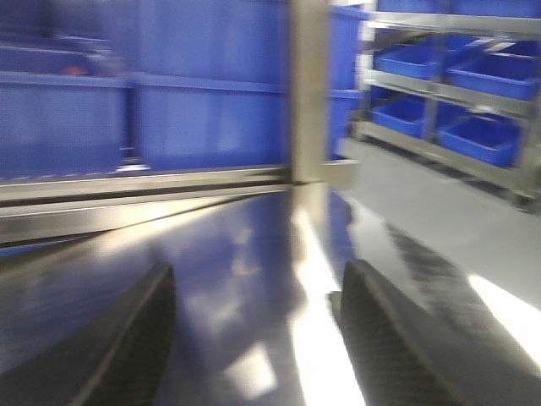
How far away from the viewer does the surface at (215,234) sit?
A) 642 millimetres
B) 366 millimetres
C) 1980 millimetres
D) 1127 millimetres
A)
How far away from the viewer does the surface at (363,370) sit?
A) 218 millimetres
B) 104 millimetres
B)
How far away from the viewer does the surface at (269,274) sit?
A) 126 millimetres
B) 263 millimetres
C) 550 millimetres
C)
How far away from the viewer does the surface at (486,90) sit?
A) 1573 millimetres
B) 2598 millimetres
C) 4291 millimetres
B)
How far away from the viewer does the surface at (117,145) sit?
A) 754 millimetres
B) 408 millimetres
A)
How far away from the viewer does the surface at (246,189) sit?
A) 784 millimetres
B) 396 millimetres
A)
